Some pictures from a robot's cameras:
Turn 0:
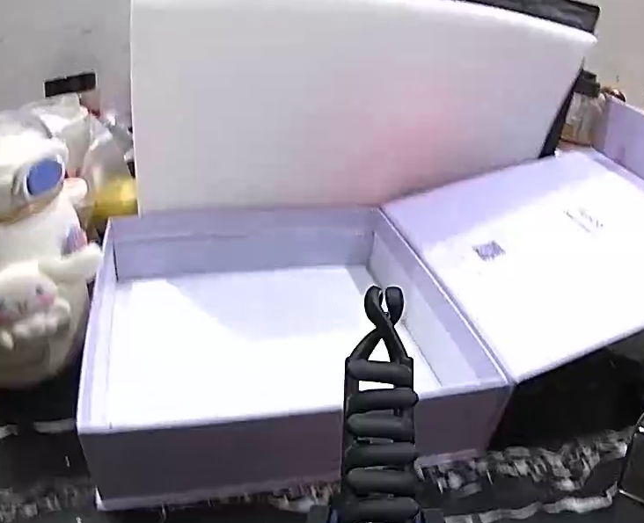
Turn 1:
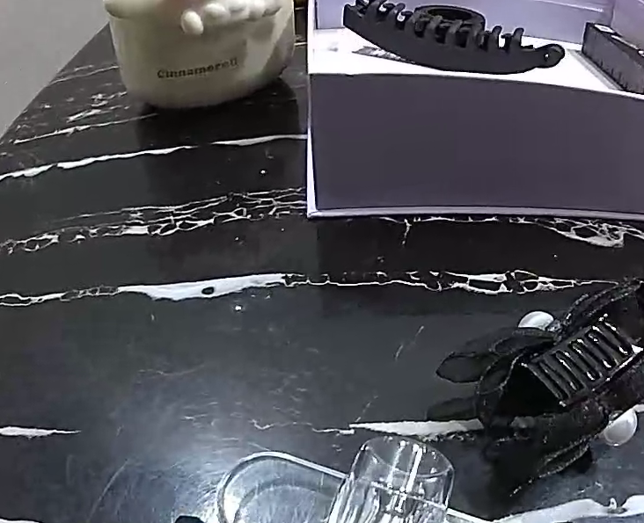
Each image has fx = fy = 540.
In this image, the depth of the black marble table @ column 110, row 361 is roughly 157mm.
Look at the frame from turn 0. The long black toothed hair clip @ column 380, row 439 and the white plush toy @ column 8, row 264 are 238mm apart.
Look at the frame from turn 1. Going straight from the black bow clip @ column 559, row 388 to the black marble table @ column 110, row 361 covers 128mm.
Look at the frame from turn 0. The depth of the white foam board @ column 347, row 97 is 370mm.
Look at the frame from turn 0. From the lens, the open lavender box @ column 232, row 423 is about 233mm away.
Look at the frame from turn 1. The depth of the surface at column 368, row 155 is 182mm.
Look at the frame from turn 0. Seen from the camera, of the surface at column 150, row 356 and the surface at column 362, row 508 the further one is the surface at column 150, row 356.
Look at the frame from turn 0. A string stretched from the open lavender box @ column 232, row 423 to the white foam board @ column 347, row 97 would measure 240mm.
